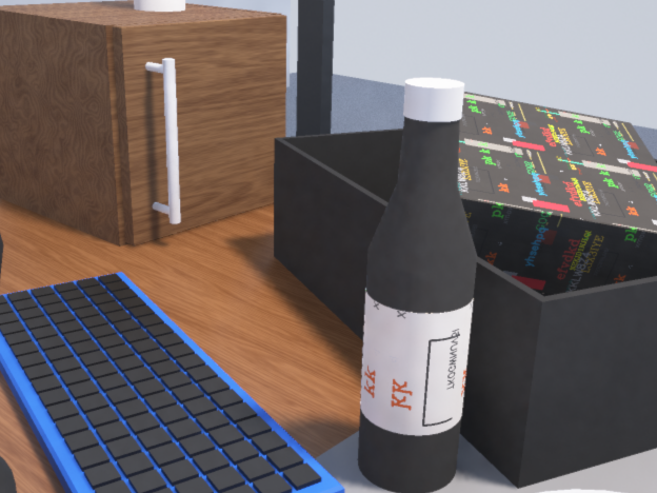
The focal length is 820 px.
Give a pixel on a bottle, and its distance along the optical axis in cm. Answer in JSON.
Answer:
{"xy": [418, 304], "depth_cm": 43.1}

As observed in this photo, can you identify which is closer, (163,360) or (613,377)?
(613,377)

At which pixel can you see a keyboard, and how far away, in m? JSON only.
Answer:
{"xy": [139, 401], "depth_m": 0.526}

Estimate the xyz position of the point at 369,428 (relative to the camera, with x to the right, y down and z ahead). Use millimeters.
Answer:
(23, 105, 474)

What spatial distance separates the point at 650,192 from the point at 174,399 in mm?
380

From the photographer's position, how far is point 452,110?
41.2 cm

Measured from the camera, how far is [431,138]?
0.415 metres

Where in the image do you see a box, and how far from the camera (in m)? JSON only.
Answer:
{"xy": [560, 195], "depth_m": 0.586}

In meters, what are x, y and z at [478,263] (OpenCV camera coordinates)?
(0.090, 0.010, 0.490)

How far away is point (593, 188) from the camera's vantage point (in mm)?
606

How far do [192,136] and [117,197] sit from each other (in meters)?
0.101

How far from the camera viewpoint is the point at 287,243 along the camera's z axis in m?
0.778

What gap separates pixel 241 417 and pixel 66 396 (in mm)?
116

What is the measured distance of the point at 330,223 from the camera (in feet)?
2.239

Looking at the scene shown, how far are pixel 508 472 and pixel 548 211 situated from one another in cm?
18.1

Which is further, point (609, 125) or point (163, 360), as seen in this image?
point (609, 125)

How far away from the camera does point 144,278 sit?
758 millimetres

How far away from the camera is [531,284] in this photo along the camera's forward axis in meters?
0.594

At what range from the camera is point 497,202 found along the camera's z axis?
56.0 cm

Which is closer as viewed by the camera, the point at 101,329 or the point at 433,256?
the point at 433,256
